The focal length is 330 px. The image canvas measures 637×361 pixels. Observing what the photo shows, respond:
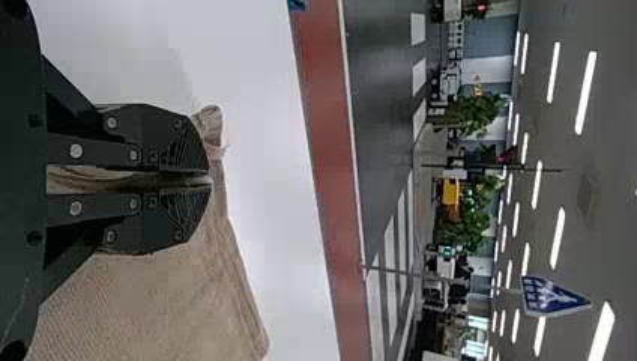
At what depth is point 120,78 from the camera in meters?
0.212

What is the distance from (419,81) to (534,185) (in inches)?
163.18

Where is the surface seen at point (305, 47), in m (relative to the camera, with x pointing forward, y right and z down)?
(2.219, -0.088, -0.900)

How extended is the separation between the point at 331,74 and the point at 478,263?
12.741 metres

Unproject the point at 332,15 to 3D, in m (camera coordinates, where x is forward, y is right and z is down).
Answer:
(2.642, 0.115, -1.332)

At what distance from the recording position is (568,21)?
6.280 m

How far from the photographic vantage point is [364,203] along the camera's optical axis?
3.675 m

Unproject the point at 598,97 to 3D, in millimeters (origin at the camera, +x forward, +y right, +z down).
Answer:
(4633, 4028, -1181)

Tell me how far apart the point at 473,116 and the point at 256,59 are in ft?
29.921

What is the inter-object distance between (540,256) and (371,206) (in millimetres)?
5541

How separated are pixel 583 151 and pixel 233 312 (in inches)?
252.95

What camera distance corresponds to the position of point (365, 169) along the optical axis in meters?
3.706

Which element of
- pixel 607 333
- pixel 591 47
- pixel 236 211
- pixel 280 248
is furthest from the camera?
pixel 591 47

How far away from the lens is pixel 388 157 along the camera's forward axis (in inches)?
183.00

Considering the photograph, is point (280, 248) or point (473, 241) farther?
point (473, 241)

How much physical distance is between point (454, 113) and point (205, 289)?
29.903 ft

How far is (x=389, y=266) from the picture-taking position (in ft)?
16.534

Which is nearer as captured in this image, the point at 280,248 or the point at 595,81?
the point at 280,248

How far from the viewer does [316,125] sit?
7.959 feet

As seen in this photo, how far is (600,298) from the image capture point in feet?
13.522

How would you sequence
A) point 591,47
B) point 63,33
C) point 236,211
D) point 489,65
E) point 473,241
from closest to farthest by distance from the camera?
point 63,33 < point 236,211 < point 591,47 < point 473,241 < point 489,65

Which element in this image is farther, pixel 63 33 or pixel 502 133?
pixel 502 133

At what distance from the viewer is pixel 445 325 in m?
8.528
